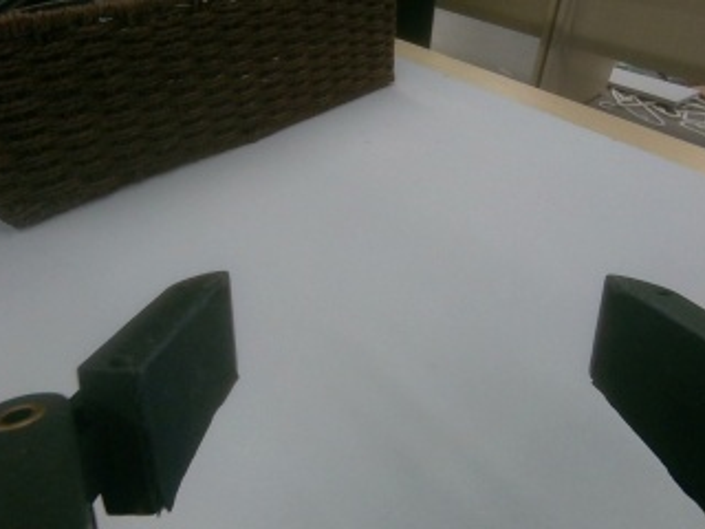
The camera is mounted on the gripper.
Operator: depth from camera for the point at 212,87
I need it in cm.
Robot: 36.8 cm.
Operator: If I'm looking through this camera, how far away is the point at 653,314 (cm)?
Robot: 8.1 cm.
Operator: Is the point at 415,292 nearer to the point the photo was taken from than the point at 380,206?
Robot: Yep.
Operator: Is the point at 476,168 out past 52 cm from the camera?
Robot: Nope.
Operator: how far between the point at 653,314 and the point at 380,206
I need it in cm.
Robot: 27.1 cm.
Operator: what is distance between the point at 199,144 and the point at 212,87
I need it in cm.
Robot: 4.5 cm.
